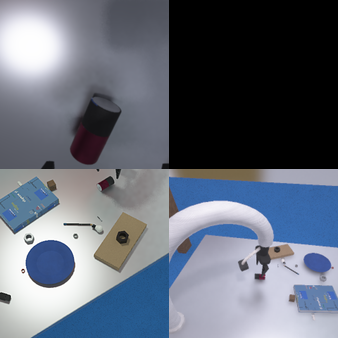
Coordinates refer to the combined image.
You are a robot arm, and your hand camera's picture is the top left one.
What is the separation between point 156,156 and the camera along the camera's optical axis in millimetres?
193

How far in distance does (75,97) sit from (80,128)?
0.107ft

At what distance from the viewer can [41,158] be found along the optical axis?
0.184 metres

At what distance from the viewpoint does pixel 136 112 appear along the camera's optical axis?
17.2cm

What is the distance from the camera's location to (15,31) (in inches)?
5.57

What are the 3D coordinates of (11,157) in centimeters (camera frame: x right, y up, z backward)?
(-8.4, -8.5, -18.2)

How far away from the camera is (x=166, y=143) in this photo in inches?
7.39

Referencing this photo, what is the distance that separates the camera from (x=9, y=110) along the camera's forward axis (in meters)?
0.164

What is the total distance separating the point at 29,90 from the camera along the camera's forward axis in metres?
0.159

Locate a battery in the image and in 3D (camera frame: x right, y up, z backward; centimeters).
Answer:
(95, 130), at (1.0, -4.3, -13.9)

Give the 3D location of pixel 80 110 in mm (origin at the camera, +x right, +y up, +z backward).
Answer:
(-4, -29, -168)

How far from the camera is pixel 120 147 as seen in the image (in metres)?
0.186

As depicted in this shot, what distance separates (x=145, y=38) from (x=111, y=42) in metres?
0.036
